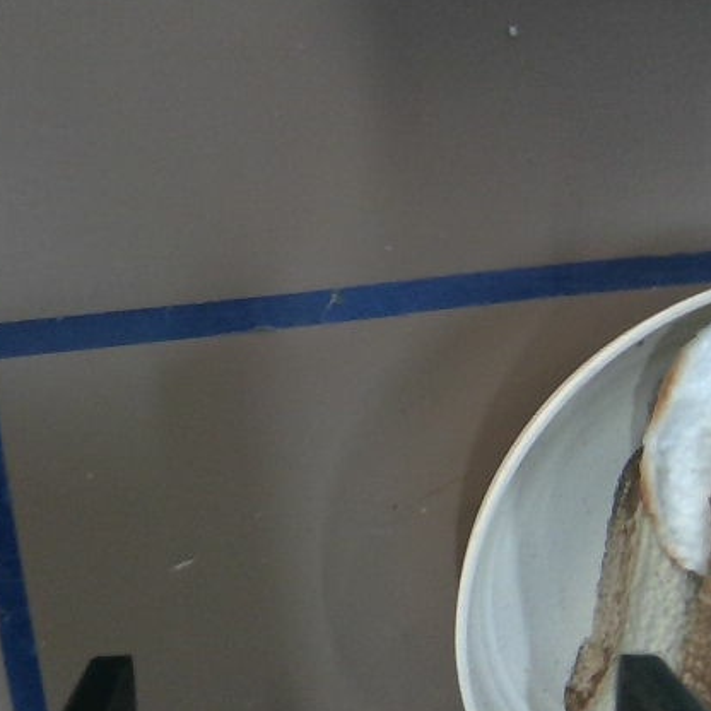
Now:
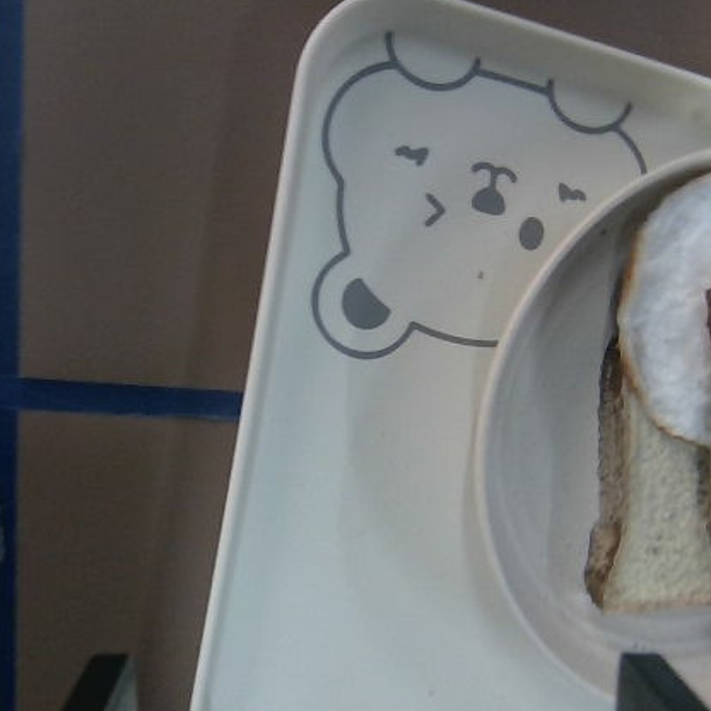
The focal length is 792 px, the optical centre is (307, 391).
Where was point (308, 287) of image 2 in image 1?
out of view
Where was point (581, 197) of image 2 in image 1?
out of view
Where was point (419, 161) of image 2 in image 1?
out of view
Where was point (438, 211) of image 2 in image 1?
out of view
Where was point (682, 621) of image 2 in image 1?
out of view
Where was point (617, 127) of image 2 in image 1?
out of view
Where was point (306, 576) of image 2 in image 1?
out of view
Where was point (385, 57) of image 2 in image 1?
out of view
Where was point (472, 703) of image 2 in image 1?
out of view
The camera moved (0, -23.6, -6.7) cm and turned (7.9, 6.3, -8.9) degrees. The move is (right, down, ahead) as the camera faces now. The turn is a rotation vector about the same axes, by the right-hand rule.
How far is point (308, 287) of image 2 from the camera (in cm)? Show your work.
Match in image 1: out of view, so can't triangulate
Depth by eye ≈ 25.2 cm
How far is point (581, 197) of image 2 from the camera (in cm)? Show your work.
Match in image 1: out of view, so can't triangulate
Depth by eye ≈ 26.8 cm
